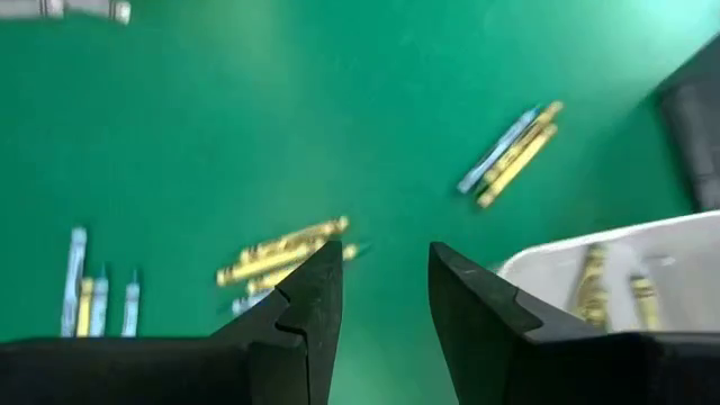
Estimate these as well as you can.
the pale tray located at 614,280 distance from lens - 24 cm
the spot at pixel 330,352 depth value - 8 cm
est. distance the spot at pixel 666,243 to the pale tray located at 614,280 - 4 cm
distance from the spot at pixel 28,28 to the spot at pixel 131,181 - 17 cm
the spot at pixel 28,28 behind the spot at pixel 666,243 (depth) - 9 cm
